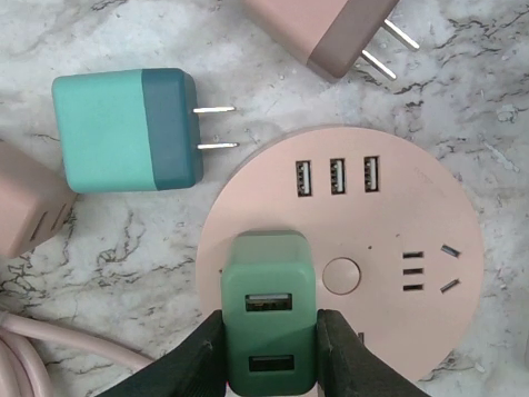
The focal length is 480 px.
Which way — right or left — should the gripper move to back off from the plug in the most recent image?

right

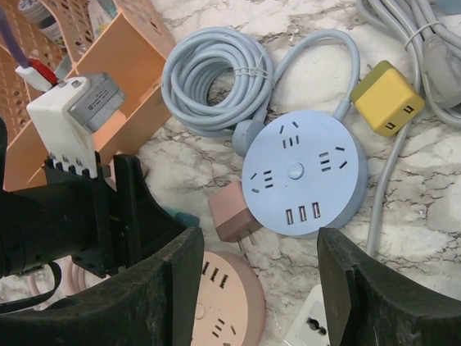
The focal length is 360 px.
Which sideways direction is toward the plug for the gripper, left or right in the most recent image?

right

